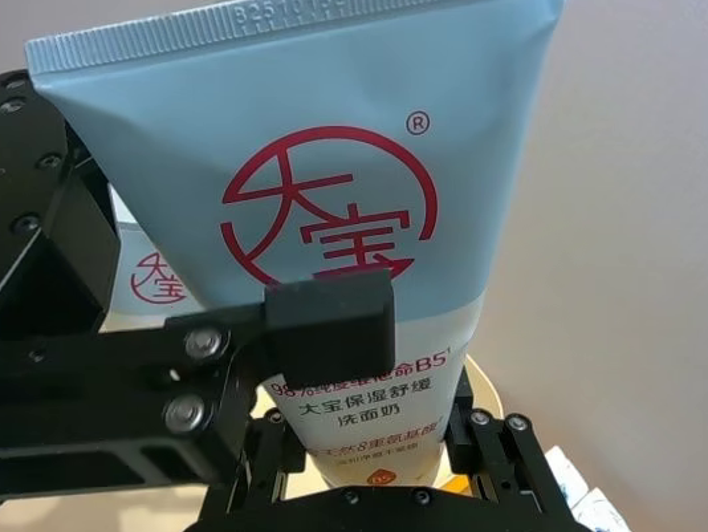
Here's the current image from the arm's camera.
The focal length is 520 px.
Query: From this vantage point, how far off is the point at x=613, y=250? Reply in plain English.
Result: Relative to the camera, the point at x=613, y=250 sits at a depth of 0.334 meters.
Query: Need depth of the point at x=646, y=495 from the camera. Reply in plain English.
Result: The picture puts the point at x=646, y=495 at a depth of 0.348 meters.
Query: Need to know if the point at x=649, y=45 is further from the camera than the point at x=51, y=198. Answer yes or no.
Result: yes
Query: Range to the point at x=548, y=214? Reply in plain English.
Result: The camera sees the point at x=548, y=214 at a depth of 0.363 meters.
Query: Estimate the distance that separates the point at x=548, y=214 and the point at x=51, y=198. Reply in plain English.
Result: The straight-line distance between the point at x=548, y=214 and the point at x=51, y=198 is 0.335 meters.
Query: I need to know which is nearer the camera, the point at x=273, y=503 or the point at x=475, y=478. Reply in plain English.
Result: Checking the point at x=273, y=503 against the point at x=475, y=478, the one with less depth is the point at x=273, y=503.
